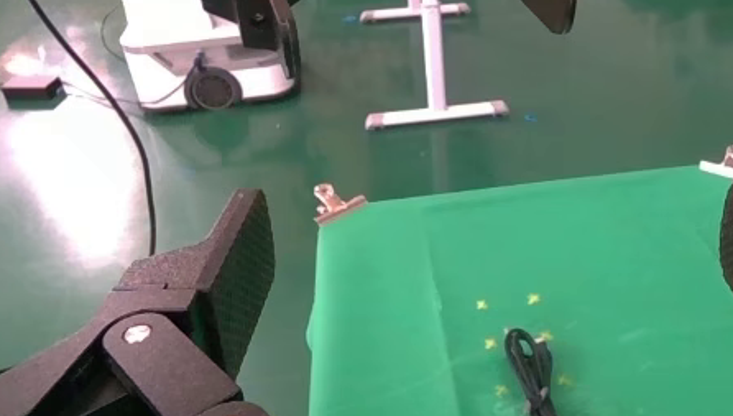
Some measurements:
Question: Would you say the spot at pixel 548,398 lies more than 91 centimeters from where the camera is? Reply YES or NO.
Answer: NO.

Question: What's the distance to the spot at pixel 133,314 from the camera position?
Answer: The camera is 11.1 centimeters from the spot at pixel 133,314.

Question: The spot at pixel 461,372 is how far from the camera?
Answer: The spot at pixel 461,372 sits about 74.6 centimeters away.

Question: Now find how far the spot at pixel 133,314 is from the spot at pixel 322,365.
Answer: My estimate is 68.2 centimeters.

